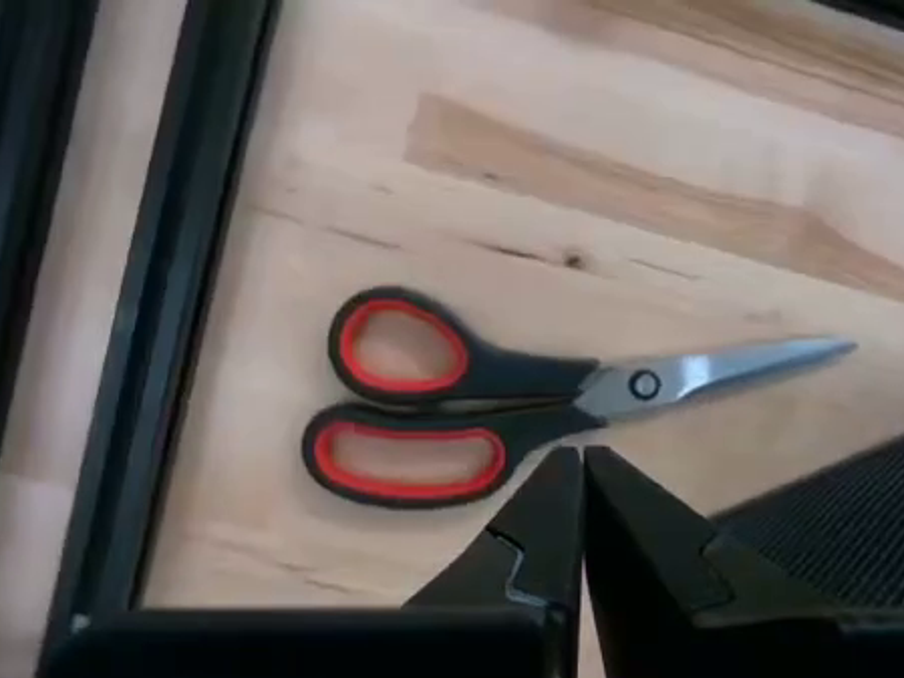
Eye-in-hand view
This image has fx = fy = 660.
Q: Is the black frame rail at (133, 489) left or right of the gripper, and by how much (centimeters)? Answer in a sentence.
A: The arm's lateral step to align the jaws with the black frame rail at (133, 489) is 13.6 centimeters left.
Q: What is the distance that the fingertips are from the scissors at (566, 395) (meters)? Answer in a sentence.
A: The distance separating the scissors at (566, 395) from the fingertips is 0.115 meters.
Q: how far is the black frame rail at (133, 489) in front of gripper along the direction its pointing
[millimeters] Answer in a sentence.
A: The axial distance from the jaws to the black frame rail at (133, 489) is 81 millimeters.
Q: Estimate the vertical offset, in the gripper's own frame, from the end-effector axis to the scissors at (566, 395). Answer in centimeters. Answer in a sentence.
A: The up/down move of the end effector in its own frame that lines it up with the scissors at (566, 395) is 3.0 centimeters down.
